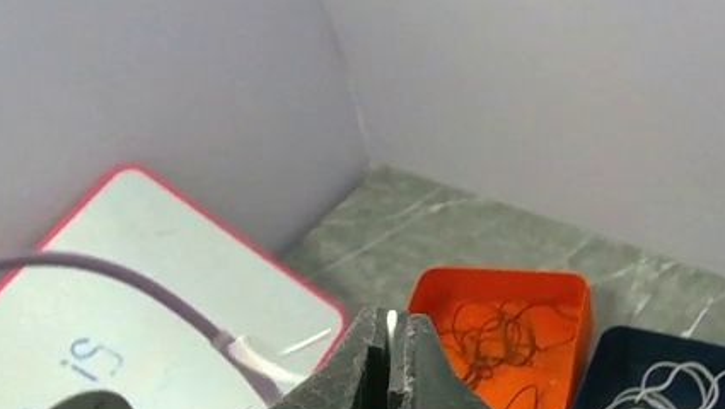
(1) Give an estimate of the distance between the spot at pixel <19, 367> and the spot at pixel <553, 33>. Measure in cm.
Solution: 59.9
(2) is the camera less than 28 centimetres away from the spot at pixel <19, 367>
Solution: no
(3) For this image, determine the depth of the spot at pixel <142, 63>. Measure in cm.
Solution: 80.8
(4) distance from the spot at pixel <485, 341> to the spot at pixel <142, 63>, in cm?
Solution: 46.7
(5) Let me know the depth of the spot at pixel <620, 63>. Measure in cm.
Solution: 69.5
